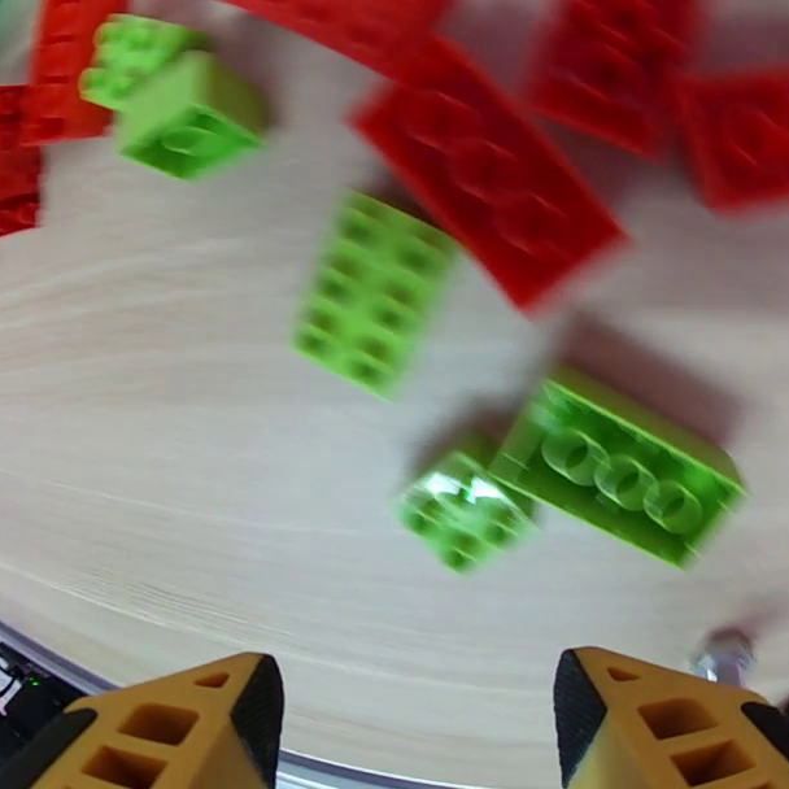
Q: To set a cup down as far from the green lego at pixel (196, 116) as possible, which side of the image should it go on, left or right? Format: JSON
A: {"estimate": "right"}
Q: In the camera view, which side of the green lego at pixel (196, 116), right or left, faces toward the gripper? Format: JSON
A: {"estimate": "right"}
